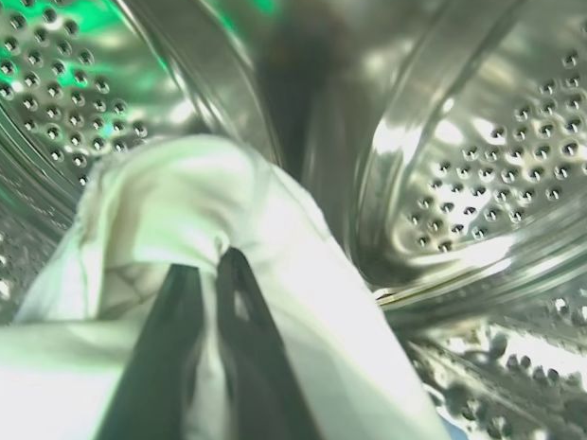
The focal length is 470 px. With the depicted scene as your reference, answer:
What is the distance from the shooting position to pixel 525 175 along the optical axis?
32.4 centimetres

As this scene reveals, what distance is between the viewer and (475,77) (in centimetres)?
27.1

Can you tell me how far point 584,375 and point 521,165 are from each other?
0.419 ft

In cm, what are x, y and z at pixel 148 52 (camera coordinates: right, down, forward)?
(-9.0, -10.5, 27.4)

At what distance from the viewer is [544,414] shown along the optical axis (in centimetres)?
28.9

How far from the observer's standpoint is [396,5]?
0.235 m

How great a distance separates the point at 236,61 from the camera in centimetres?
26.8

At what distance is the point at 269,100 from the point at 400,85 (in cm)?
7.5

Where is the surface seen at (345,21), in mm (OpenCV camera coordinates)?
(28, -104, 240)

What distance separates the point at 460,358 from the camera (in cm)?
33.9

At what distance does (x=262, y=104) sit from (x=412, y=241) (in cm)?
15.4

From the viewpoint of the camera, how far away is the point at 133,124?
0.982ft

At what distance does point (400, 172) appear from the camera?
299mm

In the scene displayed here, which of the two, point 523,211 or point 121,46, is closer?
point 121,46

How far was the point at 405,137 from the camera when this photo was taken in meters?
0.278

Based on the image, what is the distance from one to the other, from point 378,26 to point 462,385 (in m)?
0.232

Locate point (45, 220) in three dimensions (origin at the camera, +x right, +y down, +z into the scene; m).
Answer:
(-0.192, 0.001, 0.340)

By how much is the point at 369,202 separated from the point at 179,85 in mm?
145

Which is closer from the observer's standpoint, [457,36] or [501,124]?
[457,36]

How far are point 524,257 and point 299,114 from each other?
194mm
